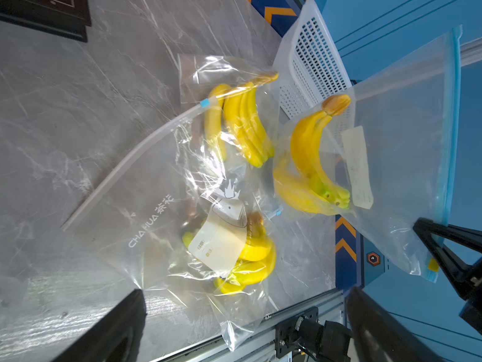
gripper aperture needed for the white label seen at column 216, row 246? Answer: 7.0cm.
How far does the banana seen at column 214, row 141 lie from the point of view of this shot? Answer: 37.7cm.
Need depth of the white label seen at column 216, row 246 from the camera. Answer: 29.6cm.
